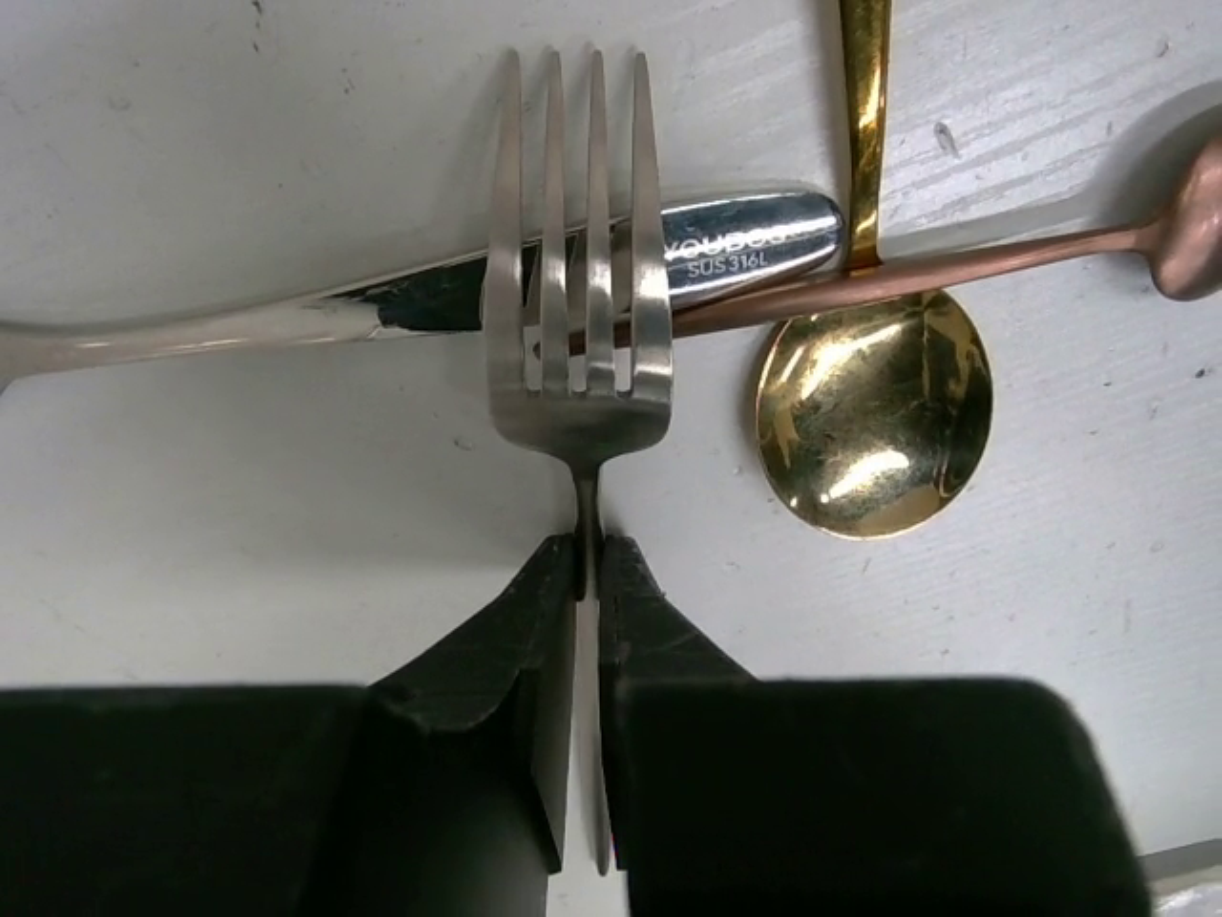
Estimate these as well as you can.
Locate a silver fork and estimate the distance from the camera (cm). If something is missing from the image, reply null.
(579,325), 10.7 centimeters

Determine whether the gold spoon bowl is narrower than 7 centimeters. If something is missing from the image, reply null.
yep

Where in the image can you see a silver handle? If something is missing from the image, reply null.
(749,239)

